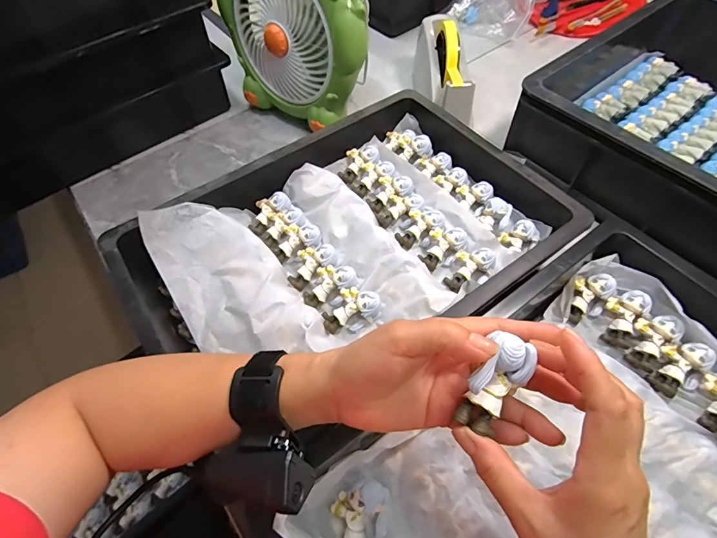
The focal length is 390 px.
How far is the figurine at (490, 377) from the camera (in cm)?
22.9
